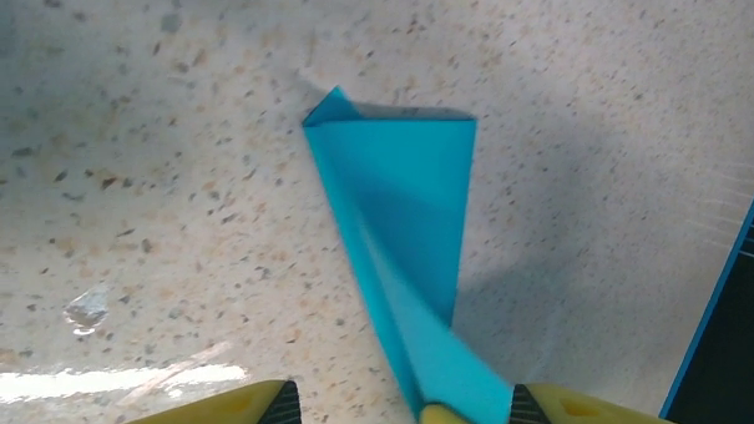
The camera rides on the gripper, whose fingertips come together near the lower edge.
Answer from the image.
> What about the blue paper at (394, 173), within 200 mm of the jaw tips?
Yes.
